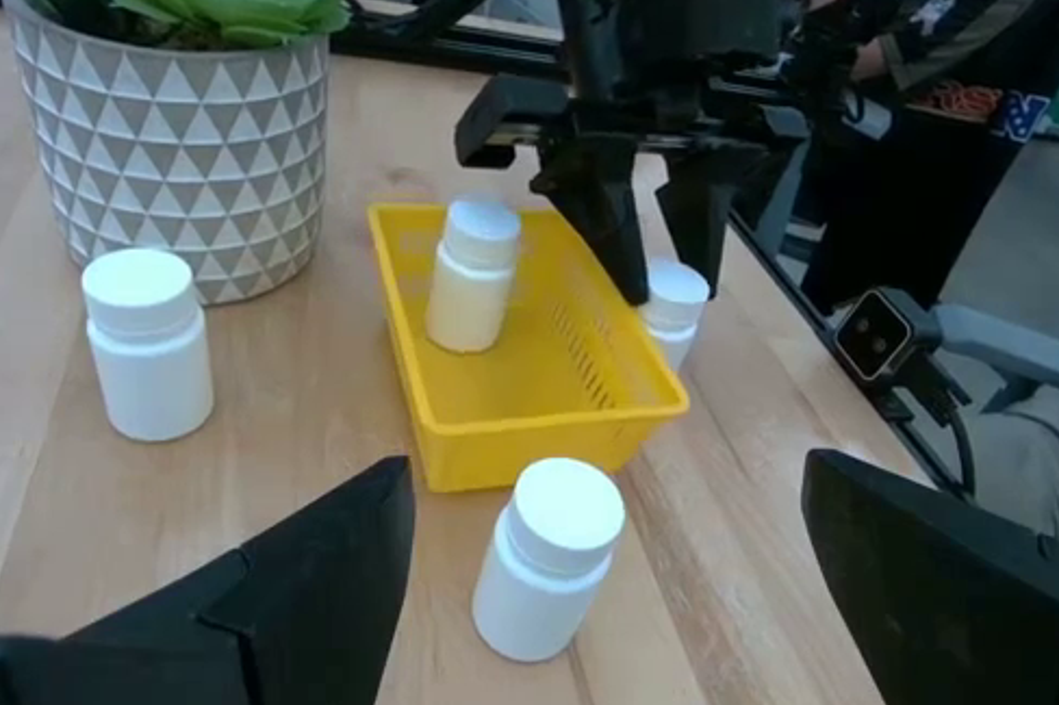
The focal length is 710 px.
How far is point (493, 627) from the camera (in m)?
0.248
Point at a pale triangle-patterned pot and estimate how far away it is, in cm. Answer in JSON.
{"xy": [179, 131], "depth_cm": 29.0}
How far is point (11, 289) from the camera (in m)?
0.334
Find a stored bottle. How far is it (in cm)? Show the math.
Pixel: (478, 248)
Edge pixels: (461, 353), (485, 203)
Size in the image = √((485 - 461)² + (353 - 203)²) = 152 px
True size ≈ 7.8 cm
Depth = focal length × true size / size in the image = 710 × 7.8 / 152 = 36.4 cm
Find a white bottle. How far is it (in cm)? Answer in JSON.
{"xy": [146, 326], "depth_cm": 25.1}
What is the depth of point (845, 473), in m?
0.094
